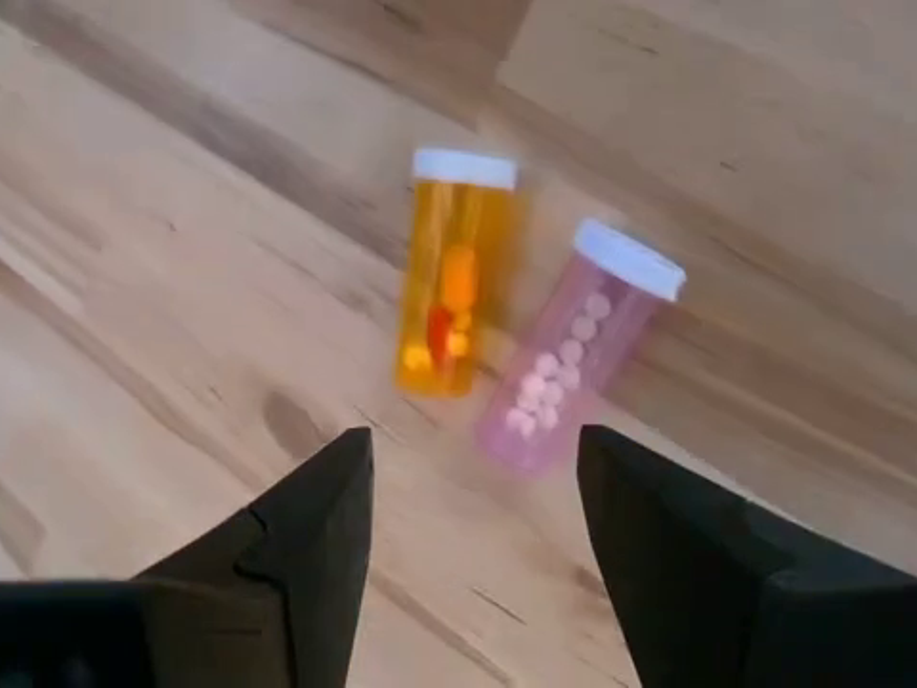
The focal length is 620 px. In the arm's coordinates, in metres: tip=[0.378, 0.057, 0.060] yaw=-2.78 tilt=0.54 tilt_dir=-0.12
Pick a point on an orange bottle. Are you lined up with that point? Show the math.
Orange bottle: at (455, 272)
Spot straight below the gripper: (578, 389)
Offset right in the picture ≈ -0.031 m
Offset up in the picture ≈ 0.030 m
Picture right, in the arm's axes = (cos(yaw), sin(yaw)) = (cos(-2.78), sin(-2.78)) = (-0.935, -0.354)
Picture up, in the arm's axes = (-sin(yaw), cos(yaw)) = (0.354, -0.935)
Move = offset right × picture right + offset up × picture up = -0.031 × (-0.935, -0.354) + 0.030 × (0.354, -0.935) = (0.040, -0.017) m
Target = tip + move = (0.378, 0.057) + (0.040, -0.017) = (0.418, 0.040) m
Length of the move = √(0.040² + (-0.017)²) = 0.043 m
Lined up (within 0.02 m)? 0.043 ≥ 0.02, so no
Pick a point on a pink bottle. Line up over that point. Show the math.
Pink bottle: at (575, 344)
Spot straight below the gripper: (578, 389)
Offset right in the picture ≈ -0.001 m
Offset up in the picture ≈ 0.012 m
Picture right, in the arm's axes = (cos(yaw), sin(yaw)) = (cos(-2.78), sin(-2.78)) = (-0.935, -0.354)
Picture up, in the arm's axes = (-sin(yaw), cos(yaw)) = (0.354, -0.935)
Move = offset right × picture right + offset up × picture up = -0.001 × (-0.935, -0.354) + 0.012 × (0.354, -0.935) = (0.005, -0.011) m
Target = tip + move = (0.378, 0.057) + (0.005, -0.011) = (0.383, 0.046) m
Length of the move = √(0.005² + (-0.011)²) = 0.012 m
Lined up to begin with (within 0.02 m)? 0.012 < 0.02, so yes
